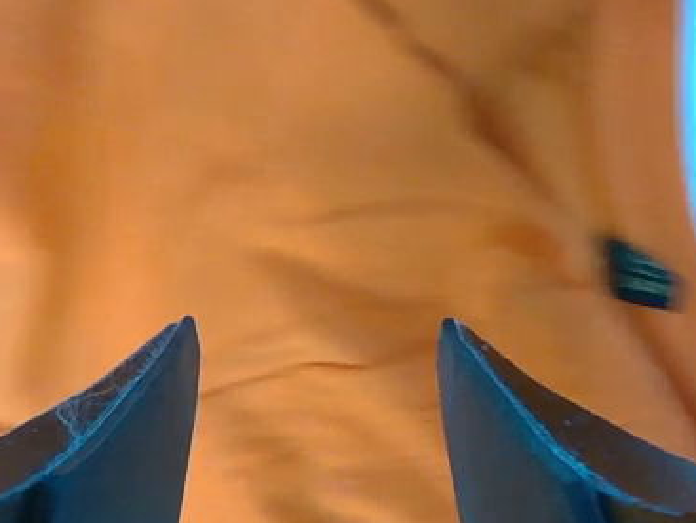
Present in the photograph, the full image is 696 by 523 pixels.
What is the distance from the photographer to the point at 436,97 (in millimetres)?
184

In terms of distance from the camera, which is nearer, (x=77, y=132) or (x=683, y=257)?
(x=683, y=257)

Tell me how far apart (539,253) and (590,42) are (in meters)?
0.05

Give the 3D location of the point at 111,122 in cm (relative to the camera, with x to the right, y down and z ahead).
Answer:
(-6.5, -3.8, 20.2)

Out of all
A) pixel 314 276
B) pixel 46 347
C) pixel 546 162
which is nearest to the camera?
pixel 546 162

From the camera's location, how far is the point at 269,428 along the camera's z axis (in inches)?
8.73

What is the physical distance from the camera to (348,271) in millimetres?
202

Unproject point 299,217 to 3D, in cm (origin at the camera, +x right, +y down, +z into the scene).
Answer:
(-1.3, -1.2, 20.0)

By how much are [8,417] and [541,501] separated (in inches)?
8.20

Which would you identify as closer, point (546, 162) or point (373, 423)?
point (546, 162)

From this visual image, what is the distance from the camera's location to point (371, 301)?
0.665 ft

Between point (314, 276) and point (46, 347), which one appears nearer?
point (314, 276)

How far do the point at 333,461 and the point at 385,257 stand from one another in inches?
2.58

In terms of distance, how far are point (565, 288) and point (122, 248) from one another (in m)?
0.12

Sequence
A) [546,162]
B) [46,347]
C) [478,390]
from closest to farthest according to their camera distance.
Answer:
[478,390]
[546,162]
[46,347]

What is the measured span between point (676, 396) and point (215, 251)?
12.8 cm

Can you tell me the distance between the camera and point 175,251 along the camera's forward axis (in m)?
0.21

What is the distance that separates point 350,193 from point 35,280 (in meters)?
0.10

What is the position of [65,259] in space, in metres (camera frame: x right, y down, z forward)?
(-0.084, -0.001, 0.218)

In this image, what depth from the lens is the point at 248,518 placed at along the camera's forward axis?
23.3 centimetres

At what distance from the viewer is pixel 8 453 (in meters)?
0.08

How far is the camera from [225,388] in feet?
0.72

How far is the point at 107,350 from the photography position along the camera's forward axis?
8.86 inches
